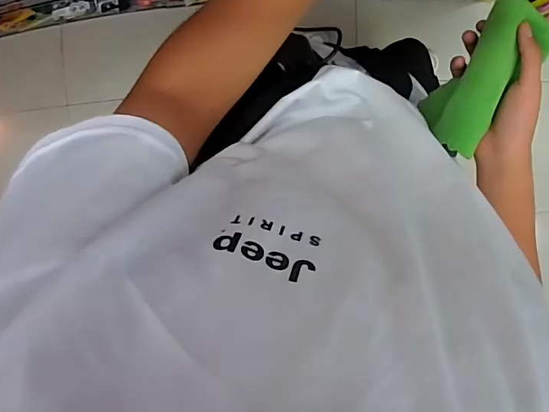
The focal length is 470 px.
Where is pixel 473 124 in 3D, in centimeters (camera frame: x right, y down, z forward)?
(17.6, -7.2, 38.7)

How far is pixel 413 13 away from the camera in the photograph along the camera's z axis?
1234 millimetres

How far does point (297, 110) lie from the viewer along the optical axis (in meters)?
0.404

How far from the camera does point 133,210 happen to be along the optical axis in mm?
236

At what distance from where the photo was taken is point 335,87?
403mm

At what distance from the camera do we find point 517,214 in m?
0.411

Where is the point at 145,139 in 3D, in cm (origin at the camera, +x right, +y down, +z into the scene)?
(-8.5, -4.2, 29.5)

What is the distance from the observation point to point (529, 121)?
0.381 metres

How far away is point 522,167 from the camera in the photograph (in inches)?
15.70

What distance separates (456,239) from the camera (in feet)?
0.942

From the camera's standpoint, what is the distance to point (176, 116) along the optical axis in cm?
35.8

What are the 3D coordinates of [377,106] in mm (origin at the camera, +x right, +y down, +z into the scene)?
(89, -87, 397)
